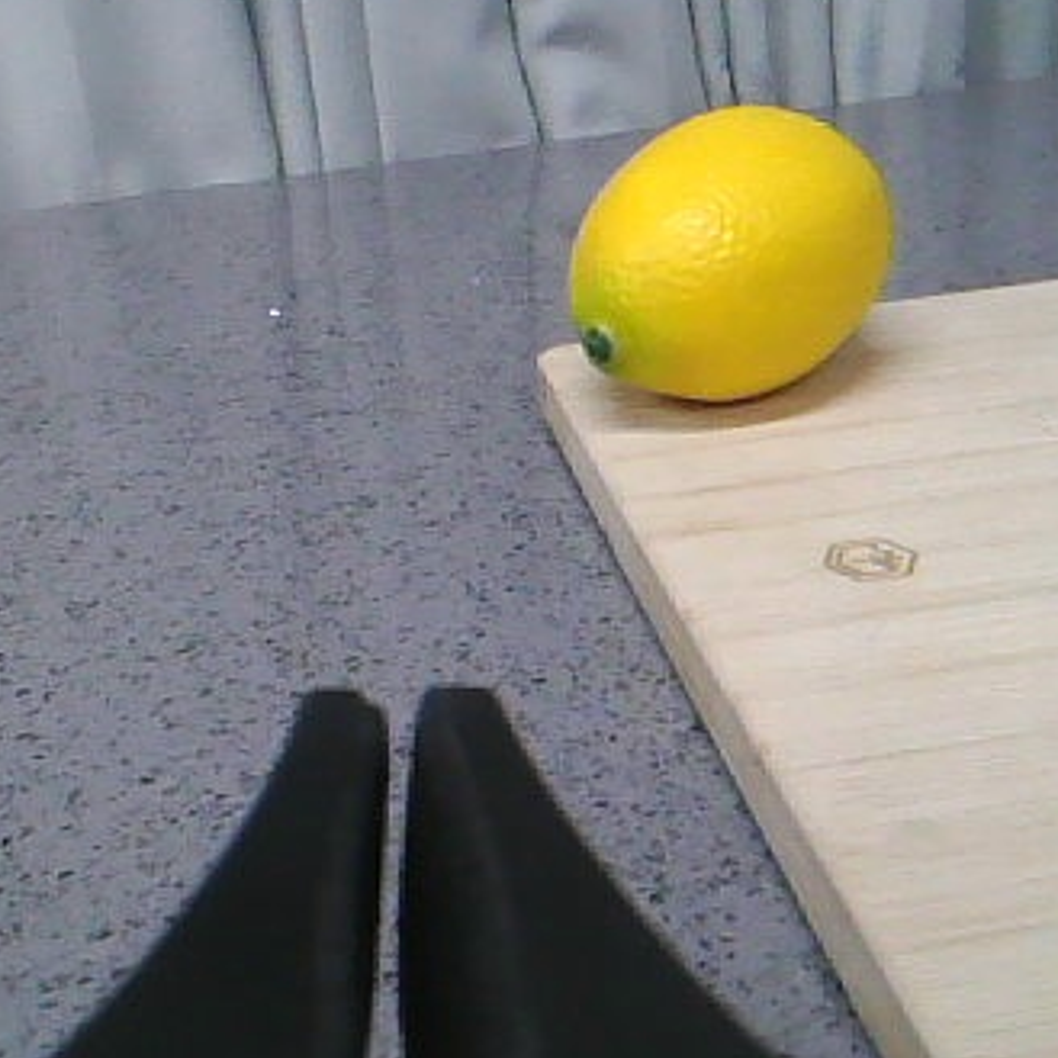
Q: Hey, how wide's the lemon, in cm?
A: 7.5
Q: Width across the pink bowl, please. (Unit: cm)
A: pink bowl not visible
